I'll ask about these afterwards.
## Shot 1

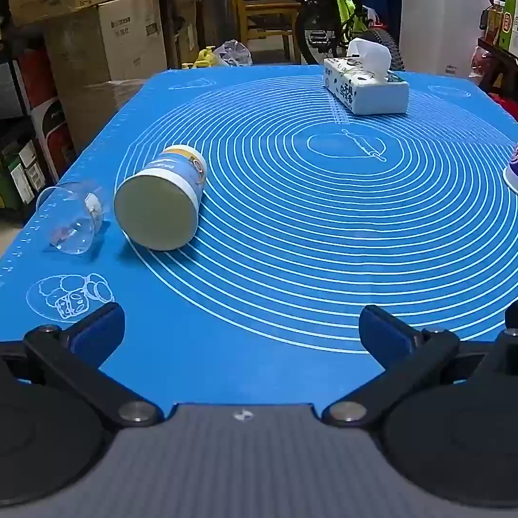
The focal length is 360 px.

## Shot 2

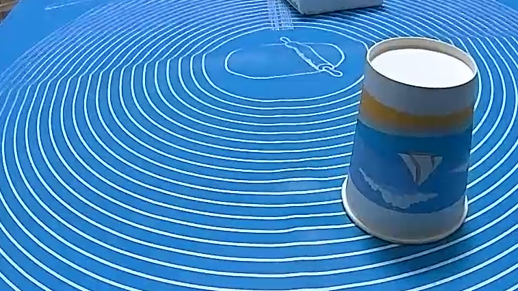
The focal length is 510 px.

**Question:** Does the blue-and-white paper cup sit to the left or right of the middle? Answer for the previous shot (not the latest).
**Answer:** left

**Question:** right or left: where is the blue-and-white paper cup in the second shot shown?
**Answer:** right

